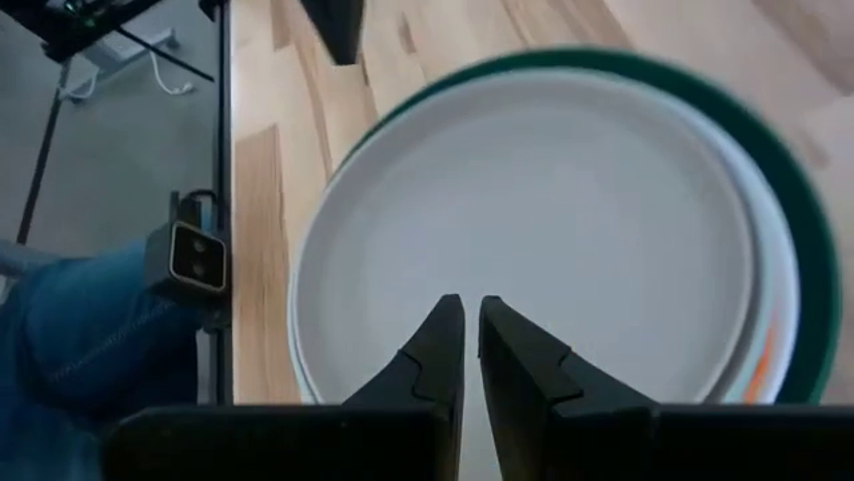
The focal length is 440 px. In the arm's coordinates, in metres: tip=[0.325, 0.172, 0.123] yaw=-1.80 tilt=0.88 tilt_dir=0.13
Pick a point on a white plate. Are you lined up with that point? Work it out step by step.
White plate: at (538, 193)
Where the gripper would land if lowered vertically: (554, 382)
Gap right in the image ~ 0.006 m (measured in the arm's xy plane; from this camera angle, the point appears left of the landing spot)
Gap up in the image ~ 0.094 m
Image right, in the arm's axes = (cos(yaw), sin(yaw)) = (cos(-1.80), sin(-1.80)) = (-0.227, -0.974)
Image up, in the arm's axes = (-sin(yaw), cos(yaw)) = (0.974, -0.227)
Move = gap right * image right + gap up * image up = 0.006 * (-0.227, -0.974) + 0.094 * (0.974, -0.227) = (0.090, -0.027) m
Target = tip + move = (0.325, 0.172) + (0.090, -0.027) = (0.415, 0.145) m
Distance to move = sqrt(0.090**2 + (-0.027)**2) = 0.094 m
Lined up (within 0.02 m)? 0.094 >= 0.02, so no
